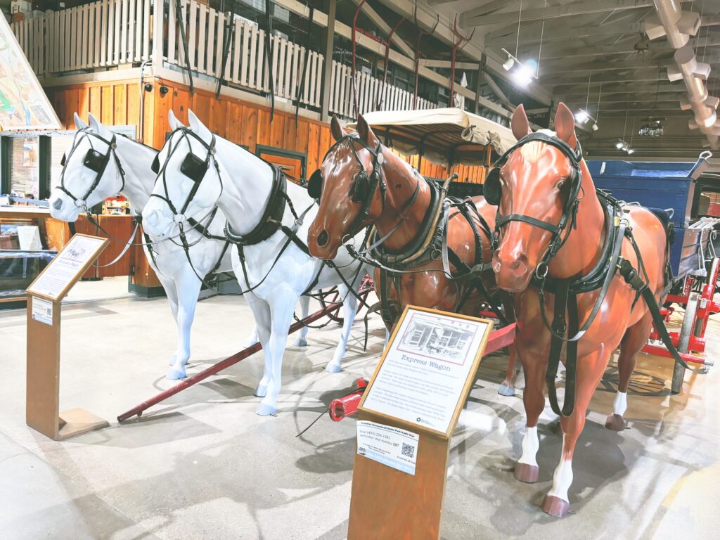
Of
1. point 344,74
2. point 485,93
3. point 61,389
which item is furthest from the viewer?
point 485,93

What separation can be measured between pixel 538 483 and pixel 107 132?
419 cm

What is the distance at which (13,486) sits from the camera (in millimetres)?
2414

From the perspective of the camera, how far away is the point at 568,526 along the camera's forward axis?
235cm

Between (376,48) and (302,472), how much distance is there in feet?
31.7

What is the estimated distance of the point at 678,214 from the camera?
140 inches

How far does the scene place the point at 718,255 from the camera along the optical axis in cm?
716

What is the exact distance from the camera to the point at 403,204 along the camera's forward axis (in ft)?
8.16

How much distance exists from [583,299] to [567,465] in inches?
37.0

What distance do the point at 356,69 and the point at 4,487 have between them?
32.3 feet

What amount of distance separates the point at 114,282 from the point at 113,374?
500 centimetres

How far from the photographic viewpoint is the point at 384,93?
1065cm

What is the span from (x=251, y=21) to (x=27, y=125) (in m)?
4.10

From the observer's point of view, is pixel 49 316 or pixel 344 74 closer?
pixel 49 316

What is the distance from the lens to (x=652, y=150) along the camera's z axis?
20.0 metres

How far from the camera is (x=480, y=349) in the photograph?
52.8 inches

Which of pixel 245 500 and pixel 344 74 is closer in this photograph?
pixel 245 500

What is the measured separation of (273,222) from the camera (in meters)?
3.17

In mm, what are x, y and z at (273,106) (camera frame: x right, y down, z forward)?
(-1516, -2877, 8156)

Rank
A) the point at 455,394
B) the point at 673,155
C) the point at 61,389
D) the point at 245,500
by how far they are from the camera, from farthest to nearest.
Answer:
the point at 673,155 > the point at 61,389 > the point at 245,500 > the point at 455,394

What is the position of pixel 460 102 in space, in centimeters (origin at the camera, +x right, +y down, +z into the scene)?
(271, -454, 1255)

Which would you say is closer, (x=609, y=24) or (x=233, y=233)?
(x=233, y=233)

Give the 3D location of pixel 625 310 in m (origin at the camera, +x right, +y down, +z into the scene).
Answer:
(1.32, 0.20, 2.30)
